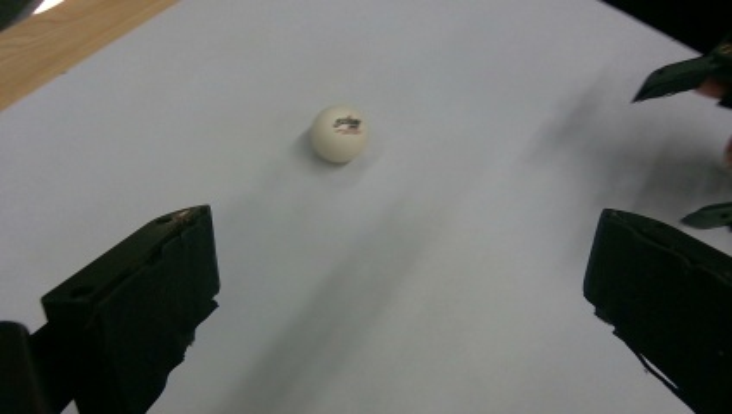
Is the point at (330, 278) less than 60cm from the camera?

Yes.

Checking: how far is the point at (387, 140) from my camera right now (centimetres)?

It's roughly 29.3cm from the lens.

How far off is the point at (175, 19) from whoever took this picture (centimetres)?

Roughly 31.8cm.

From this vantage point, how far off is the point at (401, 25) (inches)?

13.6in, roughly.

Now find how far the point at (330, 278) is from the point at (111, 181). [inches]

I get 6.5in.

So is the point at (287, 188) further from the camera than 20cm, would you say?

Yes.

